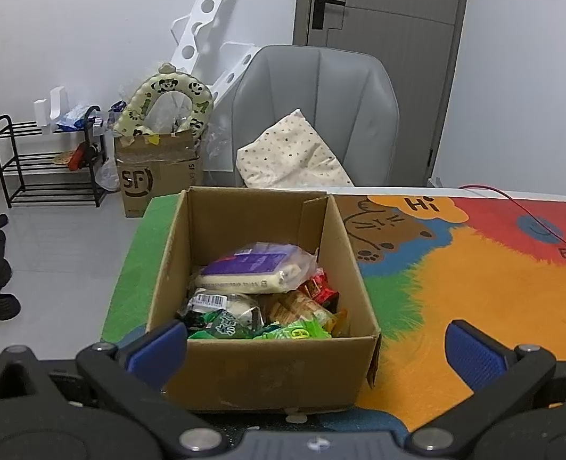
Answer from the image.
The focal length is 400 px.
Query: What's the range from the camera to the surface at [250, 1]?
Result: 168.4 centimeters
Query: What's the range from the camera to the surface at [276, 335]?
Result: 28.7 centimeters
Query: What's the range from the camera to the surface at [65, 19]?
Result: 160.3 centimeters
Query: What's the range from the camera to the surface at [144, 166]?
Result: 173.3 centimeters
